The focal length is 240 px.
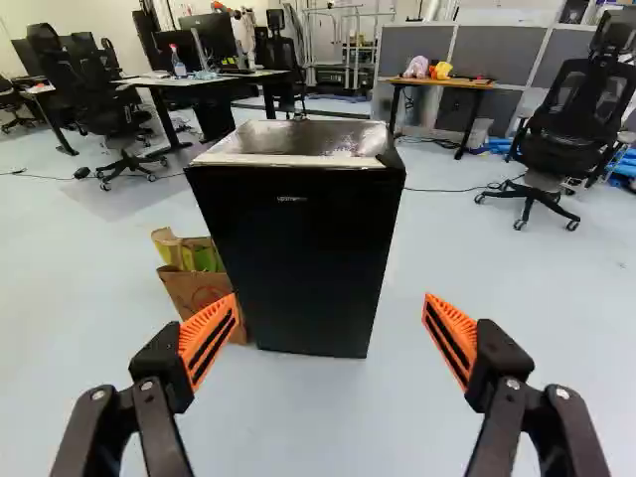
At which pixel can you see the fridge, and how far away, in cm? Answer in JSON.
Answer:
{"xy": [298, 259], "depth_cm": 61.9}

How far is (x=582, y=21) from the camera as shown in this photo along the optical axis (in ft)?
6.515

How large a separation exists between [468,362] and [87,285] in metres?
1.801

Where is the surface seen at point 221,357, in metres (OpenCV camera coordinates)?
(-0.435, 0.448, 0.966)

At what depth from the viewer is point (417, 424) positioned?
78.1 cm

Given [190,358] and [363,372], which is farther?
[363,372]

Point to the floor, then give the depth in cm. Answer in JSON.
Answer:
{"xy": [298, 422], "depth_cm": 78.9}

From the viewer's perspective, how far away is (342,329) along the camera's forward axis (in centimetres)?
81.3

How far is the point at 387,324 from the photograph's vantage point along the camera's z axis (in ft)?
3.491

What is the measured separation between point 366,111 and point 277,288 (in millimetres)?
4617

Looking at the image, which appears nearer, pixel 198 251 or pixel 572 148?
pixel 198 251

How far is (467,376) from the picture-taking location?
122 mm

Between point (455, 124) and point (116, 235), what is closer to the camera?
point (116, 235)

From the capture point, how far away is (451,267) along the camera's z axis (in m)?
1.331

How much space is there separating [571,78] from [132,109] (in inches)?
123.54

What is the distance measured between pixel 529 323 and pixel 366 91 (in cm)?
575.6

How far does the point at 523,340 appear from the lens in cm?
100.4

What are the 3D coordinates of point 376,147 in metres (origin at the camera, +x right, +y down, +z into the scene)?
(0.115, -0.238, 0.562)

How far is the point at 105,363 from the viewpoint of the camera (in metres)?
0.943
